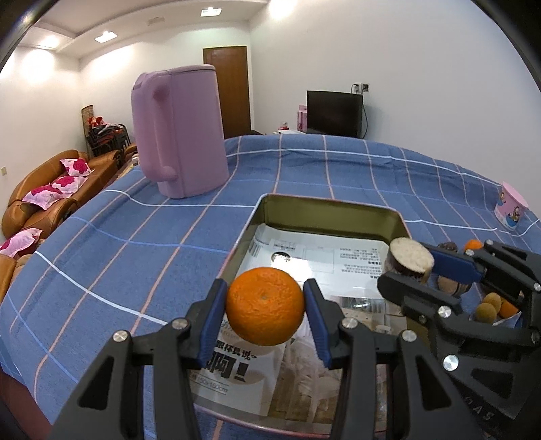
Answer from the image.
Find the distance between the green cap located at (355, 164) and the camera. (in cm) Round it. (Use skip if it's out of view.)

skip

Which one's nearer, the pink kettle or the surface at (237, 394)? (Use skip if it's out of view.)

surface at (237, 394)

Can you see a blue checked tablecloth? Yes or no?

yes

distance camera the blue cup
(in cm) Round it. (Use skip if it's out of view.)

skip

